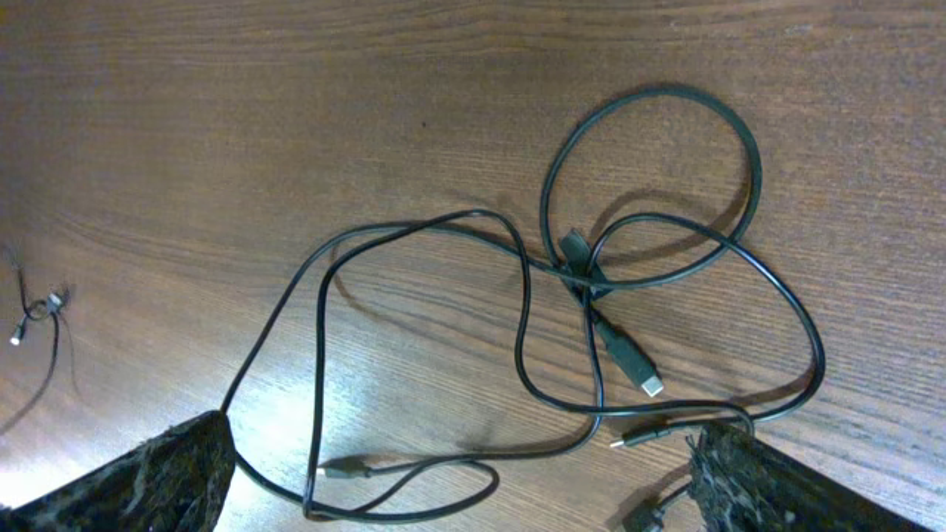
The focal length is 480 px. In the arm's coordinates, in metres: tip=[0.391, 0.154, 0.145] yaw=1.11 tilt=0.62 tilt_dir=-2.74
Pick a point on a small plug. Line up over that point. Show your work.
Small plug: pixel (343, 467)
Where the gripper would land: (623, 327)
Offset right in the image: about -0.184 m
Offset up in the image: about -0.114 m
Image right, in the arm's axes = (cos(yaw), sin(yaw)) = (cos(1.11), sin(1.11)) = (0.445, 0.896)
Image up, in the arm's axes = (-sin(yaw), cos(yaw)) = (-0.896, 0.445)
Move = offset right * image right + offset up * image up = -0.184 * (0.445, 0.896) + (-0.114) * (-0.896, 0.445) = (0.020, -0.216) m
Goal = tip + move = (0.391, 0.154) + (0.020, -0.216) = (0.411, -0.062) m
Distance to move = sqrt(0.020^2 + (-0.216)^2) = 0.217 m
Lined up before moving (within 0.02 m)? 0.217 >= 0.02, so no
